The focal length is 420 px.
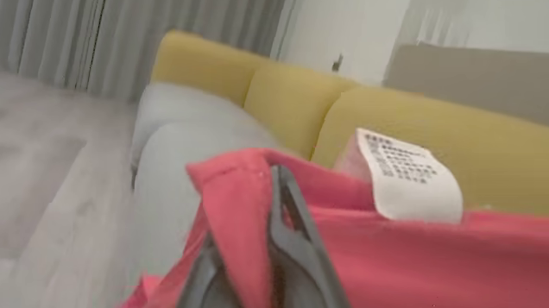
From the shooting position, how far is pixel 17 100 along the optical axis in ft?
7.85

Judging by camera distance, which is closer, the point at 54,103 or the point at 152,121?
the point at 152,121

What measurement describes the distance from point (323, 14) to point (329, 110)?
1.29 m

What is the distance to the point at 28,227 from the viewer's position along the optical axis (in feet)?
3.81

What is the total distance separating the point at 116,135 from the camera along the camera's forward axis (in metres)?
2.35

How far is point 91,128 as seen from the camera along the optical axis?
7.543ft

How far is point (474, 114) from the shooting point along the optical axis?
1058 mm

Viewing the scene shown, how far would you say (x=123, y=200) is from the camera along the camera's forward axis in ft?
5.06

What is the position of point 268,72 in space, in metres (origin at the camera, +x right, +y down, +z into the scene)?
(-0.033, -0.473, 2.438)

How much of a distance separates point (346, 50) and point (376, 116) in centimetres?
104.9

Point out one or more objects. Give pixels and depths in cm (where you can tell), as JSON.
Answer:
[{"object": "red garment", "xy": [482, 283]}, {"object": "yellow sofa", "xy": [534, 161], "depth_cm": 80.4}]

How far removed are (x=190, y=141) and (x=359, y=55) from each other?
48.16 inches

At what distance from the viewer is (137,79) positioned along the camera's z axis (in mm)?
3369

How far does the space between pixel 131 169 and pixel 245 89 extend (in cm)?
114.3

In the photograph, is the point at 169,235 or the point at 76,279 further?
the point at 76,279

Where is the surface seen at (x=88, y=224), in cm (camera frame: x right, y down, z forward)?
(-57.4, 21.9, 128.5)

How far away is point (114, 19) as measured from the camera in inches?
125.85

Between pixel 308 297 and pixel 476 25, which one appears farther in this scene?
pixel 476 25
